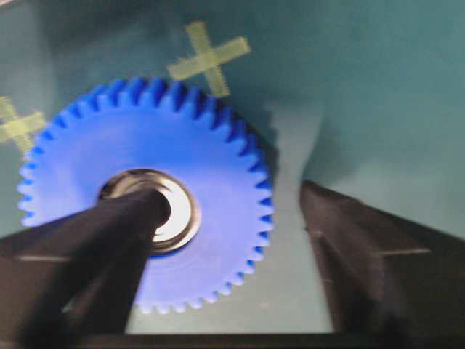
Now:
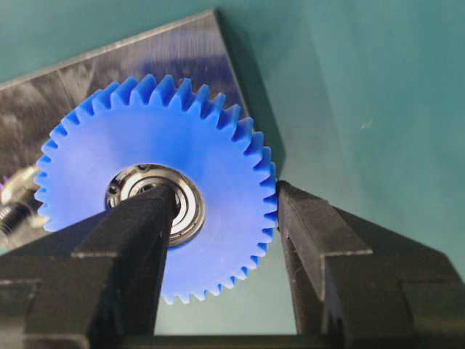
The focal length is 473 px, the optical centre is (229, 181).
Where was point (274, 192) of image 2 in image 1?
moved
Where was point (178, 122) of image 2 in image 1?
moved
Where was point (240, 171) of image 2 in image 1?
moved
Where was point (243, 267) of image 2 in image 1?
moved
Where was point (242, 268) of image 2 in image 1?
moved
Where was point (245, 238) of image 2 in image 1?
moved
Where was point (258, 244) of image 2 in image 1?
moved
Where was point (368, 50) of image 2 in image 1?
out of view
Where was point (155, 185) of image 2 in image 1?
moved
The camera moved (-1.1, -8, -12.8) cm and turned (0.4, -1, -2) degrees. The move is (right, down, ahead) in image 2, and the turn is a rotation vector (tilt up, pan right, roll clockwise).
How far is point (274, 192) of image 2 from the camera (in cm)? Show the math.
Same point in image 1: it moved, so can't triangulate
Depth by eye ≈ 15.1 cm
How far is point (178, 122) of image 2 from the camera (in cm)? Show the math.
Same point in image 1: it moved, so can't triangulate
Depth by eye ≈ 14.3 cm
